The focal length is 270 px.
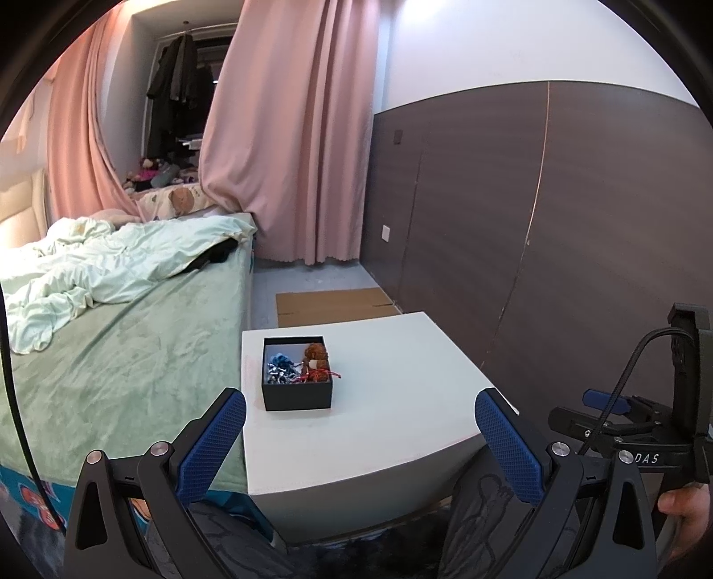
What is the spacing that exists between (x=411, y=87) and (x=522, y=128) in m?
0.962

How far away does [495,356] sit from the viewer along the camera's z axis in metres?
0.893

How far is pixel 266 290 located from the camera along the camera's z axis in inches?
66.72

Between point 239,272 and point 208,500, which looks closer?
point 208,500

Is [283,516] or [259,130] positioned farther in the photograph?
[259,130]

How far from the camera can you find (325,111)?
145.8 cm

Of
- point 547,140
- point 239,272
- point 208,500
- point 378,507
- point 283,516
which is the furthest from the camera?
point 239,272

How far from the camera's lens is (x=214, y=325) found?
1.886 ft

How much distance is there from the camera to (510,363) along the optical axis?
827 millimetres

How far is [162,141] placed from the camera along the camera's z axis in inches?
59.18

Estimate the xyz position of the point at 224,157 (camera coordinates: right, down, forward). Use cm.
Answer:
(-84.3, -96.2, 139.0)

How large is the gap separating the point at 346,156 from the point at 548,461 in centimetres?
195.9

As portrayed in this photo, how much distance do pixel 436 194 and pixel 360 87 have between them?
3.532 ft

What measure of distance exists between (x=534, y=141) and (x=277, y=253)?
172.6cm

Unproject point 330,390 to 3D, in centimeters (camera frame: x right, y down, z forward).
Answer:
(-4.2, 12.0, 39.6)

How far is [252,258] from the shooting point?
1318 millimetres

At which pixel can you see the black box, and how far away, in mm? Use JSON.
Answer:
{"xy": [297, 389], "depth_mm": 381}

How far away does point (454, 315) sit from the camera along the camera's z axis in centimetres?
112.4
